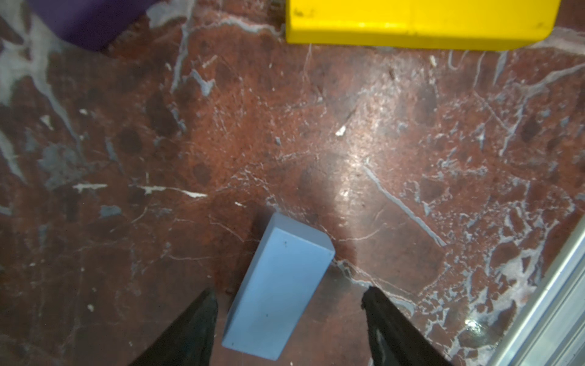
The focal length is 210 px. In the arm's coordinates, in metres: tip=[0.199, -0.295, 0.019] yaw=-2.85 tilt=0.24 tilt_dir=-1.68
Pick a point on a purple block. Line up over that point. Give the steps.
Purple block: at (88, 23)
Where the gripper would land: (291, 298)
Error right in the image ~ -0.060 m
Error up in the image ~ 0.099 m
Image right, in the arm's axes = (cos(yaw), sin(yaw)) = (cos(-2.85), sin(-2.85)) = (-0.958, -0.287)
Image up, in the arm's axes = (-sin(yaw), cos(yaw)) = (0.287, -0.958)
Move = error right * image right + error up * image up = -0.060 * (-0.958, -0.287) + 0.099 * (0.287, -0.958) = (0.086, -0.078) m
Goal = tip + move = (0.199, -0.295) + (0.086, -0.078) = (0.285, -0.373) m
Length of the move = sqrt(0.086**2 + (-0.078)**2) = 0.116 m
Lined up before the move (within 0.02 m)? 0.116 >= 0.02, so no
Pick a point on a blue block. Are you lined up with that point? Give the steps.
Blue block: at (295, 252)
Where the gripper would land: (291, 298)
Error right in the image ~ 0.001 m
Error up in the image ~ 0.025 m
Image right, in the arm's axes = (cos(yaw), sin(yaw)) = (cos(-2.85), sin(-2.85)) = (-0.958, -0.287)
Image up, in the arm's axes = (-sin(yaw), cos(yaw)) = (0.287, -0.958)
Move = error right * image right + error up * image up = 0.001 * (-0.958, -0.287) + 0.025 * (0.287, -0.958) = (0.006, -0.024) m
Goal = tip + move = (0.199, -0.295) + (0.006, -0.024) = (0.205, -0.319) m
Length of the move = sqrt(0.006**2 + (-0.024)**2) = 0.025 m
Lined up (within 0.02 m)? 0.025 >= 0.02, so no
